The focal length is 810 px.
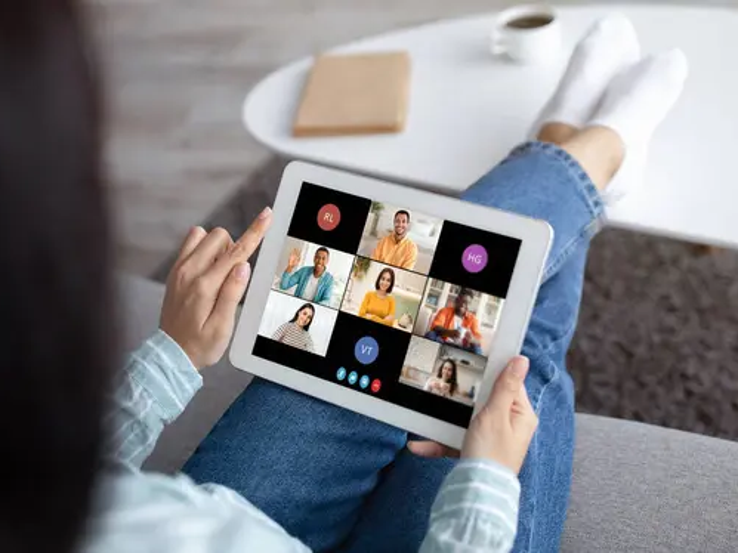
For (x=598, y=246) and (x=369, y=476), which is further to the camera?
(x=598, y=246)

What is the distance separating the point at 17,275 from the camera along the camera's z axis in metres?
0.30

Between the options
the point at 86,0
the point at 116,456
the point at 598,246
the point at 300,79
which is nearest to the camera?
the point at 86,0

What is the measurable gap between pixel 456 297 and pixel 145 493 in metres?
0.35

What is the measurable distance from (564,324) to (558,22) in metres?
0.53

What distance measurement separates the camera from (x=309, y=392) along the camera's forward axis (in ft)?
2.68

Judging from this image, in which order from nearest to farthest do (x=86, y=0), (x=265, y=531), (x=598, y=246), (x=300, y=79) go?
1. (x=86, y=0)
2. (x=265, y=531)
3. (x=300, y=79)
4. (x=598, y=246)

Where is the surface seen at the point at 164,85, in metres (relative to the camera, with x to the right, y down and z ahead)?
(-0.56, -0.52, 2.19)

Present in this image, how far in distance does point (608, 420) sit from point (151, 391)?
1.65 feet

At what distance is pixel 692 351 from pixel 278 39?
139 centimetres

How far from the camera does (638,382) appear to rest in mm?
1369

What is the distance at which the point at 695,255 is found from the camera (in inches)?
58.8

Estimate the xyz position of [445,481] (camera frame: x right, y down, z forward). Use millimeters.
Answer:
(61, 164, 646)

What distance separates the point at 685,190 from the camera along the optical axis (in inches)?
39.5

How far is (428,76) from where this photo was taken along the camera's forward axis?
122 cm

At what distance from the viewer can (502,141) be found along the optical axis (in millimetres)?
1118

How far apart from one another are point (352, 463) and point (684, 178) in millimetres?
557

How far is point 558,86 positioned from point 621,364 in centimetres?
51

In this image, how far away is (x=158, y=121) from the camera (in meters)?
2.10

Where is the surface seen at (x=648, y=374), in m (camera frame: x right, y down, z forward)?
(0.47, 0.17, 1.37)

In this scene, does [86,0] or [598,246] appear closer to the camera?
[86,0]

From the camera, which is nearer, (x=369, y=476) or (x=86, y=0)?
(x=86, y=0)

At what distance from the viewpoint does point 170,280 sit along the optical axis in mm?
826
